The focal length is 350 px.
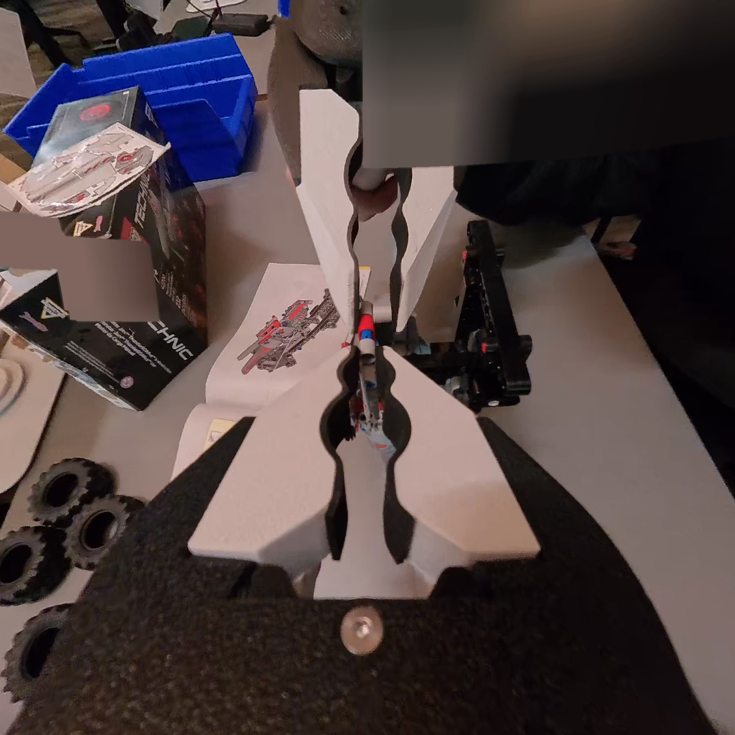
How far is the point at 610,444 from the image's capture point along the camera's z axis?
0.907ft

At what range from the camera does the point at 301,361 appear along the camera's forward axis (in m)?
0.340

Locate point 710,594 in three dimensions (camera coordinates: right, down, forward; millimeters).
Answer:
(218, 145, 219)

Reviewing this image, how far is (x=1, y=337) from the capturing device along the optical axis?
28.0 cm

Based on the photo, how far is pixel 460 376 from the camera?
17.8cm

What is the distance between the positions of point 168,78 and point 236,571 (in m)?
0.802

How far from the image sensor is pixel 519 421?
0.295 metres

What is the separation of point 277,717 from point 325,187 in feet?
0.530

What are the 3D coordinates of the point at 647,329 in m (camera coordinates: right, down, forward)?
(0.254, -0.034, 0.326)

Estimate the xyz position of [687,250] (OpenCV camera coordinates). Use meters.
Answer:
(0.260, -0.094, 0.296)

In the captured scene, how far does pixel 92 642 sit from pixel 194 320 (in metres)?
0.351

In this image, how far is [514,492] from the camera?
0.244 ft

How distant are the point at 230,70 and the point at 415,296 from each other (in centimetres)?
67.8

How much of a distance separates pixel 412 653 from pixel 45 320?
322 mm

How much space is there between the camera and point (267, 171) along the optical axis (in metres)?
0.547

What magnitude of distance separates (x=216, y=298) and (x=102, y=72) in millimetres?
503

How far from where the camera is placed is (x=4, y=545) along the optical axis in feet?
0.862

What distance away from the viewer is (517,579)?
0.192 feet
